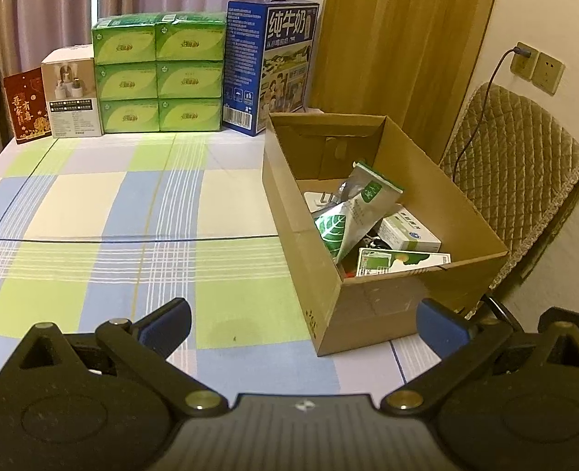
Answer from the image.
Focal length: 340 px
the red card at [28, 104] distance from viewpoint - 0.552 m
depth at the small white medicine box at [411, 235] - 0.449 m
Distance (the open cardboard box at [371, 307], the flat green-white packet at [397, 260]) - 0.105 m
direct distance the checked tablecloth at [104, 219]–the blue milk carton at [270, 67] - 0.429 m
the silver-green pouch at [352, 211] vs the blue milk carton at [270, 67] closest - the silver-green pouch
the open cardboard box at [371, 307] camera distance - 0.319 m
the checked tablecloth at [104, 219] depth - 0.486 m
